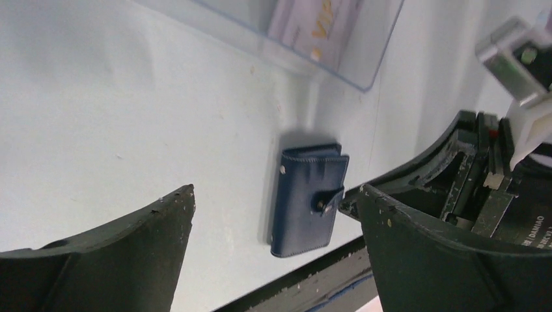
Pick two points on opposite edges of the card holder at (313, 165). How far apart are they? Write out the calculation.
Physical size ≈ 11.0 cm
Opposite edges: (303, 252), (316, 145)
Size in pixels = √((316 − 303)² + (252 − 145)²) = 108 px
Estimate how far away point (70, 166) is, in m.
0.17
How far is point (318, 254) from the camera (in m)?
0.33
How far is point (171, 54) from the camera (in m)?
0.18
